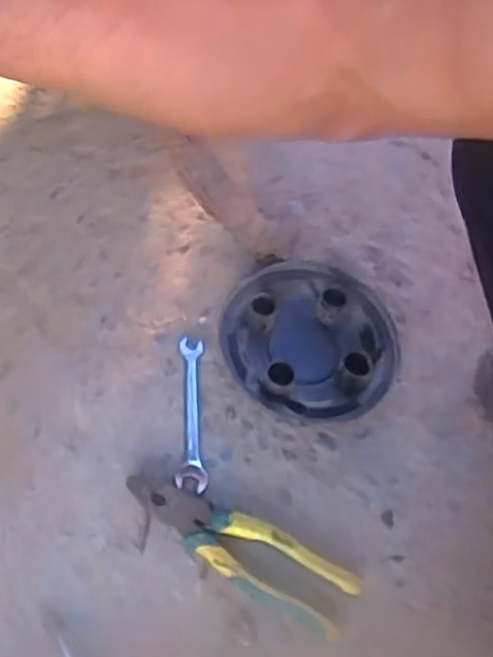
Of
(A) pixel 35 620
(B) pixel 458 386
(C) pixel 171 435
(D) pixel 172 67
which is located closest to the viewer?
(D) pixel 172 67

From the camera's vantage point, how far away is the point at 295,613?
0.555 metres

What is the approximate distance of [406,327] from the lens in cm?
70.1

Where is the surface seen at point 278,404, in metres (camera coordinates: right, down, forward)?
(0.026, 0.065, 0.628)

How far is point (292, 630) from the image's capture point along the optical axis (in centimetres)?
54.8

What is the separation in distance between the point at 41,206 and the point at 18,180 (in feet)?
0.166

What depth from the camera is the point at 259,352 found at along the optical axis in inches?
25.62

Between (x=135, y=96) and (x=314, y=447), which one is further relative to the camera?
(x=314, y=447)

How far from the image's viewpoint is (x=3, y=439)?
610mm

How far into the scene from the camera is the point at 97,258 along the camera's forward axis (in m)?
0.699

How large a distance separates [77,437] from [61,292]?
151mm

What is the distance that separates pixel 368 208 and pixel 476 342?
0.183 m

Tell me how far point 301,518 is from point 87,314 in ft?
0.905

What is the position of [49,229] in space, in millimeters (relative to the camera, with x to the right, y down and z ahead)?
(-220, -110, 709)

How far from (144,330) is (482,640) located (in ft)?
1.218

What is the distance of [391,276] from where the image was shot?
0.723 m

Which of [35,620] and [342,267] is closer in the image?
[35,620]

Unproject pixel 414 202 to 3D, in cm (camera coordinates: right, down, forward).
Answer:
(18.9, -14.7, 77.1)

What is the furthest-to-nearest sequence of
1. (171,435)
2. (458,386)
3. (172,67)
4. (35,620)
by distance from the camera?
1. (458,386)
2. (171,435)
3. (35,620)
4. (172,67)

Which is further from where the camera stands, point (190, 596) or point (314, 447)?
point (314, 447)

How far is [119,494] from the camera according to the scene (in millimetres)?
601

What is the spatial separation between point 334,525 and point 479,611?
4.70 inches

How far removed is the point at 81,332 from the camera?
2.179ft
